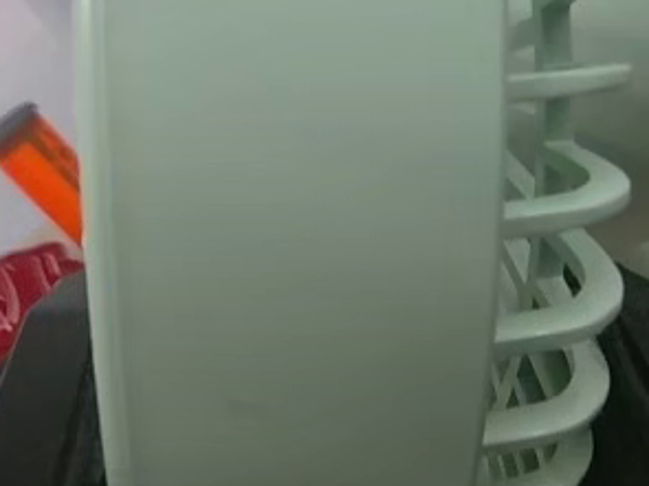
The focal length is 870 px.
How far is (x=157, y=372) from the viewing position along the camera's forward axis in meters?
0.057

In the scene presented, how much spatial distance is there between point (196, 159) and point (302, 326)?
0.013 m

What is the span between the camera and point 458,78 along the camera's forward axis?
56 millimetres

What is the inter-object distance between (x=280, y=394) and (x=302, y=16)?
0.98 inches

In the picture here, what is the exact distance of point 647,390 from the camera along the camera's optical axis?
0.221 feet

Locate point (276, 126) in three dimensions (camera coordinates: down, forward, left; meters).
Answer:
(-0.008, 0.056, 0.003)

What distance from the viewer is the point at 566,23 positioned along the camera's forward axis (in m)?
0.071

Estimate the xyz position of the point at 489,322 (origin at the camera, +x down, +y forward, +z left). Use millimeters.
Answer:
(5, 58, -11)

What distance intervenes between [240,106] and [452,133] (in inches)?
0.54

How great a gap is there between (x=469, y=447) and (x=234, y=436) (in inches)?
0.64

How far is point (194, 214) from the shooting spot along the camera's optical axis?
0.055 meters

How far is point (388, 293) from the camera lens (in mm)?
57

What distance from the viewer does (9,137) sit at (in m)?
0.551

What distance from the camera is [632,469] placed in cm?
6.7

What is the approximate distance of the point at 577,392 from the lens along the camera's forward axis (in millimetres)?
67

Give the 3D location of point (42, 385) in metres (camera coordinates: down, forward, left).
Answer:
(0.011, 0.065, 0.021)
